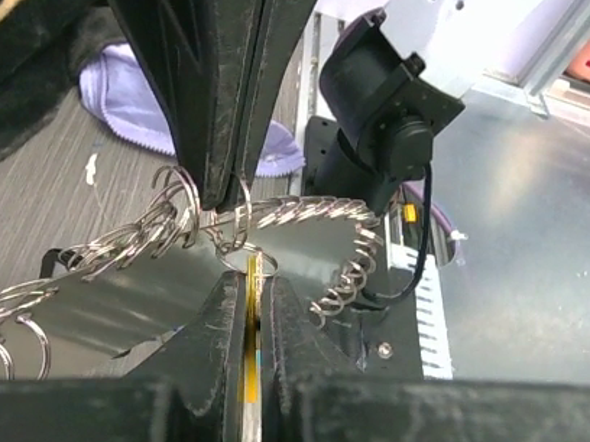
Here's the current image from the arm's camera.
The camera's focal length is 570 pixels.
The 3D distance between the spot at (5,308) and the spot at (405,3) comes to 29.9 centimeters.
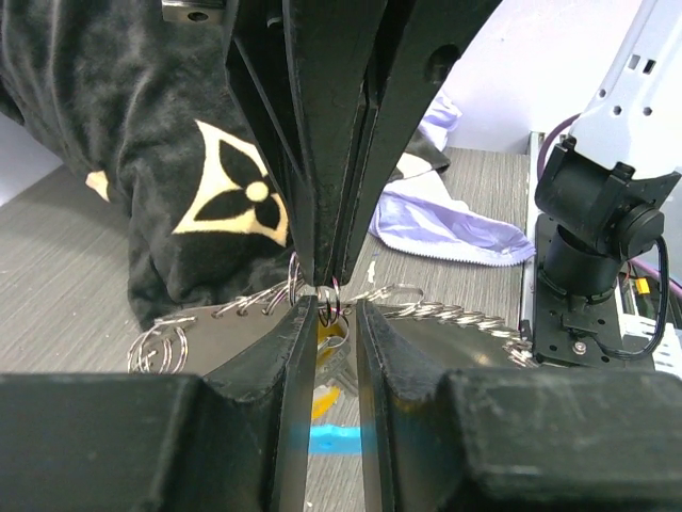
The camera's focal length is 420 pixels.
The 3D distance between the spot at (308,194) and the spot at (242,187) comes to 28.9 centimeters.
